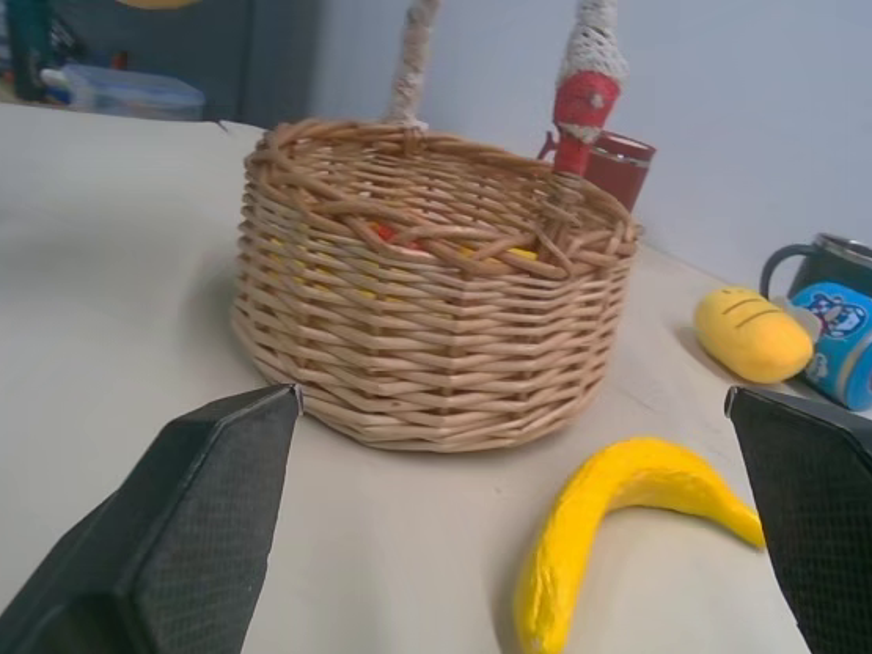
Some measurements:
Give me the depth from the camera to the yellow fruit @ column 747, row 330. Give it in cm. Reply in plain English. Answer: The yellow fruit @ column 747, row 330 appears at a camera distance of 42.4 centimeters.
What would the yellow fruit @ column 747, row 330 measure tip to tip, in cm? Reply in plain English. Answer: Tip to tip, the yellow fruit @ column 747, row 330 measures about 8.5 centimeters.
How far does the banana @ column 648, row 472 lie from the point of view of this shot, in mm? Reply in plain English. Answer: The banana @ column 648, row 472 is at a depth of 250 millimeters.
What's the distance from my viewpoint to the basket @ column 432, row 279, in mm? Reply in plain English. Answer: The basket @ column 432, row 279 lies at roughly 224 millimeters from the camera.
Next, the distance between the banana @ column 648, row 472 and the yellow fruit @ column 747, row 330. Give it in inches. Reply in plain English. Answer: From the banana @ column 648, row 472 to the yellow fruit @ column 747, row 330 it is 8.7 inches.
